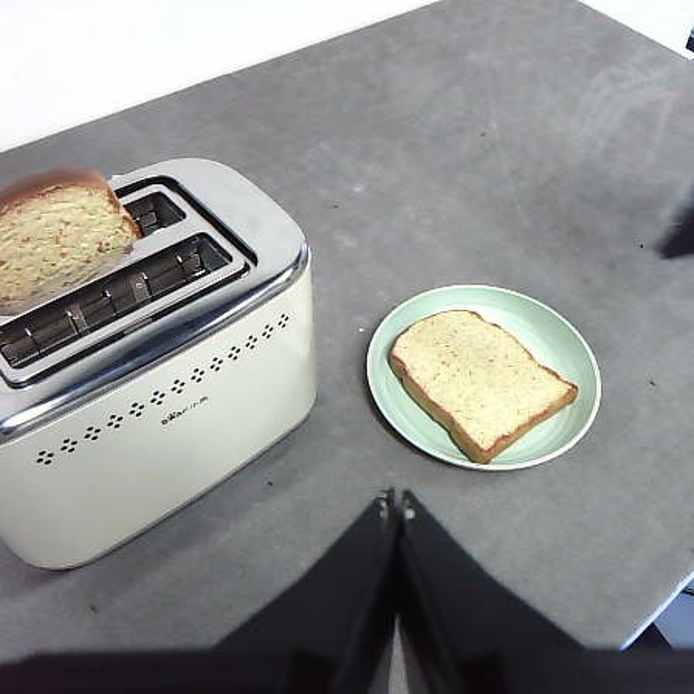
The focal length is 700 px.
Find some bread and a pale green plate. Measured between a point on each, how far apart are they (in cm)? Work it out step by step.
Bread: pixel (457, 363), depth: about 60.7 cm
Pale green plate: pixel (544, 332), depth: about 65.8 cm
Offset across the image: about 9.1 cm
Depth offset = 65.8 - 60.7 = 5.1 cm
Total distance = sqrt(offset across the image^2 + depth offset^2) = sqrt(9.1^2 + 5.1^2) = 10.4 cm
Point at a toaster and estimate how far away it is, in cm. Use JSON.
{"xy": [82, 414], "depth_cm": 38.3}
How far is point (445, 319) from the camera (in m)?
0.64
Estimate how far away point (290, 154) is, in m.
0.81
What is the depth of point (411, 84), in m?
0.92
